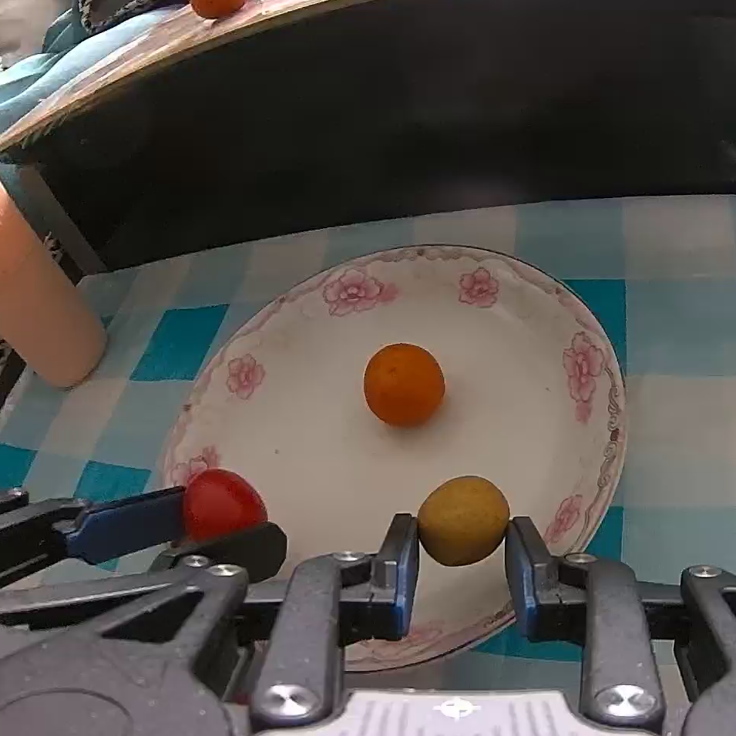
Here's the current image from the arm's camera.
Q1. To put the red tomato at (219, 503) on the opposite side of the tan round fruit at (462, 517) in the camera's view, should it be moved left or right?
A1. right

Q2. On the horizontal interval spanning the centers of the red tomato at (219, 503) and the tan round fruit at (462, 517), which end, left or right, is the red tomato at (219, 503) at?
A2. left

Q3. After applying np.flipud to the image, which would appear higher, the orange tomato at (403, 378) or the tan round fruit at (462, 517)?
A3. the tan round fruit

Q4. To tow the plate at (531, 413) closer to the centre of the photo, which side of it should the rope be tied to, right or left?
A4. left

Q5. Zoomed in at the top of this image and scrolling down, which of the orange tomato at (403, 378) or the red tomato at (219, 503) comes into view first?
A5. the orange tomato

